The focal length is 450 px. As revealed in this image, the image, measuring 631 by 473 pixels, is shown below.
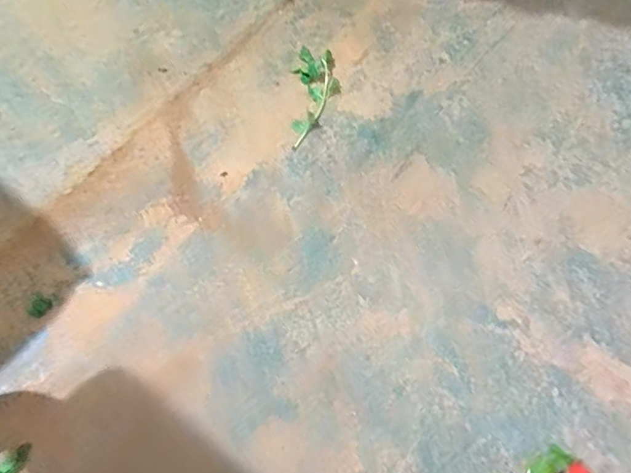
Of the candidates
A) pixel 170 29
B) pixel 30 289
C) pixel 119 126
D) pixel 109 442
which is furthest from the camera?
pixel 170 29

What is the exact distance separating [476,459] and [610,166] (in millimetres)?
442

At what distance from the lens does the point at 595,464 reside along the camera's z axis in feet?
1.480

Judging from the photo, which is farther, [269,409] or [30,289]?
[30,289]

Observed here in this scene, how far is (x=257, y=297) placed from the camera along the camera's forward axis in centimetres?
53.7

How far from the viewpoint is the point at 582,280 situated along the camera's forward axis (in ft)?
1.785

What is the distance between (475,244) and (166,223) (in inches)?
15.59

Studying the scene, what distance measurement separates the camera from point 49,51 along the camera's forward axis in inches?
27.96

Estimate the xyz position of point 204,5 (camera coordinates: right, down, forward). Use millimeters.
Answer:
(-193, -402, 780)

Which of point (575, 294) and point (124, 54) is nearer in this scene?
point (575, 294)

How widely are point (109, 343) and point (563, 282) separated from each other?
0.538 metres

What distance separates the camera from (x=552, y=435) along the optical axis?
466mm

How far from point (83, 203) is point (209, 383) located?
29.7 centimetres

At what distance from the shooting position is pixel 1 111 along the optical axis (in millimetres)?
654

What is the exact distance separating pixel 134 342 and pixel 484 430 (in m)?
0.393

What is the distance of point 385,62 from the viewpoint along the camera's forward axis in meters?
0.709

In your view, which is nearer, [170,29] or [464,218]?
[464,218]

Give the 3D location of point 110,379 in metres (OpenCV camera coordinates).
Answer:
(-0.224, 0.156, 0.491)

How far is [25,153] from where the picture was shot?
638mm

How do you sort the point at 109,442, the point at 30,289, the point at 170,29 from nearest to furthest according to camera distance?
1. the point at 109,442
2. the point at 30,289
3. the point at 170,29

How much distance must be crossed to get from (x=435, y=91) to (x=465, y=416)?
45.8 centimetres

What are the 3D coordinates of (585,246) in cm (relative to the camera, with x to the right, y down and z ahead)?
(33.8, 1.3, 56.4)

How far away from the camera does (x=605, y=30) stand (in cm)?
74.2
